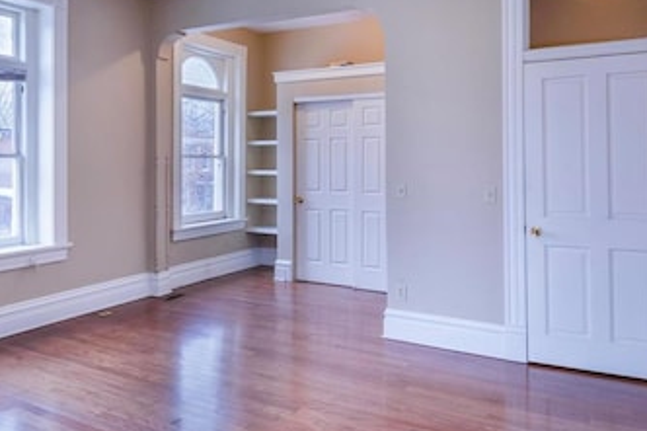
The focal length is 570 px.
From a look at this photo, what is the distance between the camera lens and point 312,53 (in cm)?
661

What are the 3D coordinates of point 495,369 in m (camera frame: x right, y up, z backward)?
(1.08, -0.95, -3.89)

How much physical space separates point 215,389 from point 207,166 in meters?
3.60

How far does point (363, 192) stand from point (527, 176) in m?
2.46

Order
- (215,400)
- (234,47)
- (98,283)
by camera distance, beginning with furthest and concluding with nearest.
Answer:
1. (234,47)
2. (98,283)
3. (215,400)

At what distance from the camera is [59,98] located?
4454 mm

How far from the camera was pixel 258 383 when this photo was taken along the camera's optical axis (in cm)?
354

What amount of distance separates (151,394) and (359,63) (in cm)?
423

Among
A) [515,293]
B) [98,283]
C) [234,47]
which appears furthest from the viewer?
[234,47]

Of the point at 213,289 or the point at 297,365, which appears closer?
the point at 297,365

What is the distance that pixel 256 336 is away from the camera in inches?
174

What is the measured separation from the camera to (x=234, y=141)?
22.3ft

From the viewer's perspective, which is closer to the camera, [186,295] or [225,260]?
[186,295]

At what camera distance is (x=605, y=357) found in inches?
151

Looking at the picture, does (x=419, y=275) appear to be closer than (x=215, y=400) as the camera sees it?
No

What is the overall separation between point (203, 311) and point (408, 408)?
2.35 metres

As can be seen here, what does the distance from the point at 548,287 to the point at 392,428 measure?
1545 mm

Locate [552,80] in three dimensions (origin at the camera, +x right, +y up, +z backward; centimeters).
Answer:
(148, 89, -376)

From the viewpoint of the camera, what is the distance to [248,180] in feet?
23.1

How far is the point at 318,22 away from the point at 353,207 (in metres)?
2.14

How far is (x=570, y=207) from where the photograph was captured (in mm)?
3809

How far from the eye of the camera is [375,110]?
606cm

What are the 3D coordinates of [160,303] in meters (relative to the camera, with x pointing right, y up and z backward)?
(-1.52, -0.79, -5.30)
